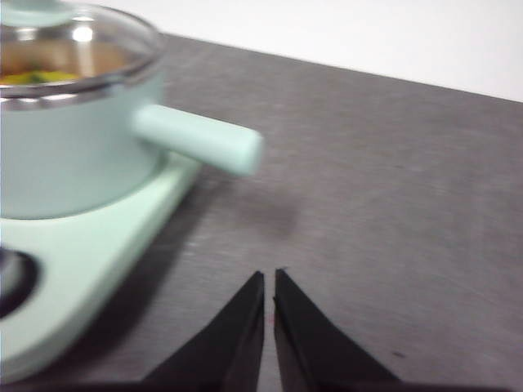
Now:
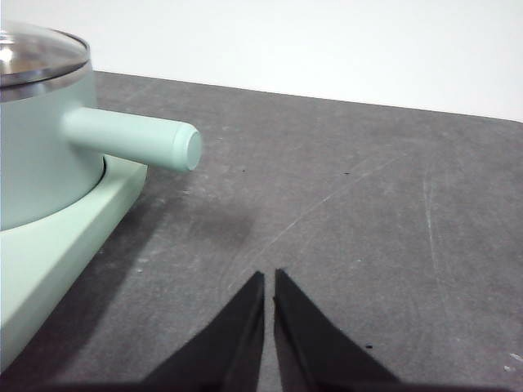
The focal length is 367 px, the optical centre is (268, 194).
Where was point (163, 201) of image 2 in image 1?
[214, 184]
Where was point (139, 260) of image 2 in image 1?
[190, 245]
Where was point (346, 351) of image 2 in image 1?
on the gripper
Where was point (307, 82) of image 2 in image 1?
[367, 56]
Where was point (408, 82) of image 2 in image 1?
[477, 65]
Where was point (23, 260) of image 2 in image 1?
[94, 245]
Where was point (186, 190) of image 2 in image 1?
hidden
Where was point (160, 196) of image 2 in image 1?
[211, 178]
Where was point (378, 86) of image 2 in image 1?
[444, 67]
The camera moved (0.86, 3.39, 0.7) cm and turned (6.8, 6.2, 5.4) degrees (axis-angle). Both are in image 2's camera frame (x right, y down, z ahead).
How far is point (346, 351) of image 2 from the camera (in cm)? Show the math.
Same point in image 1: it moves with the camera, so can't triangulate
Depth by eye ≈ 7.5 cm
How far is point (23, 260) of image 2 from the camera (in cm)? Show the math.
Same point in image 1: (94, 245)
Lens distortion: small
With the camera's turn undone = (94, 245) rotated by (-6.8, -6.2, -5.4) degrees = (45, 315)
Parallax in y = 315 − 260 = 55 px
Pixels from centre = 315 − 194 = 121 px
Depth = (focal length × move down − pixels from centre × move ahead) / parallax = (367 × 3.39 − 121 × 0.7) / 55 = (1244.13 − 84.7) / 55 = 1159.43 / 55 = 21.1 cm
